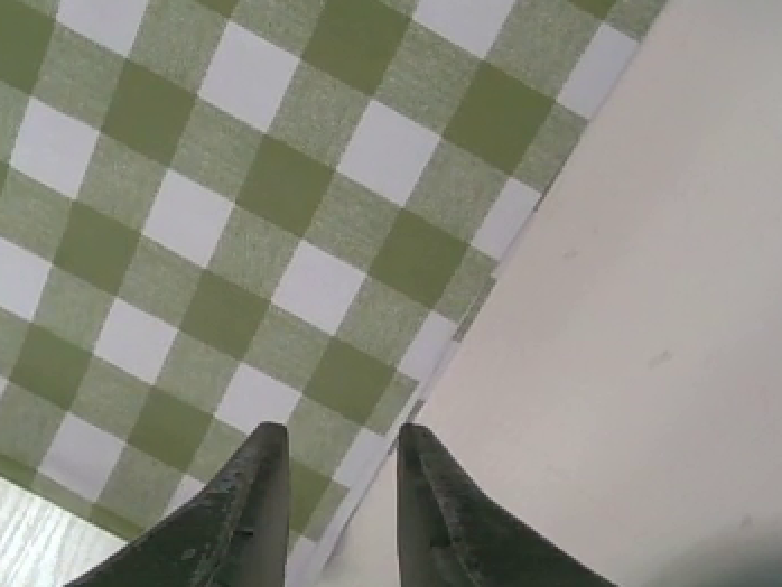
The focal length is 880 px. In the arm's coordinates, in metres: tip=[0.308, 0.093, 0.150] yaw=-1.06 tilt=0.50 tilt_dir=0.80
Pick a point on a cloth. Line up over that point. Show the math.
Cloth: at (106, 137)
Going straight down, the gripper lands at: (408, 218)
Gap right in the image ~ -0.097 m
Gap up in the image ~ 0.023 m
Image right, in the arm's axes = (cos(yaw), sin(yaw)) = (cos(-1.06), sin(-1.06)) = (0.489, -0.872)
Image up, in the arm's axes = (-sin(yaw), cos(yaw)) = (0.872, 0.489)
Move = gap right * image right + gap up * image up = -0.097 * (0.489, -0.872) + 0.023 * (0.872, 0.489) = (-0.027, 0.096) m
Target = tip + move = (0.308, 0.093) + (-0.027, 0.096) = (0.281, 0.189) m
Length of the move = sqrt((-0.027)**2 + 0.096**2) = 0.100 m
Lined up before moving (within 0.02 m)? 0.100 >= 0.02, so no
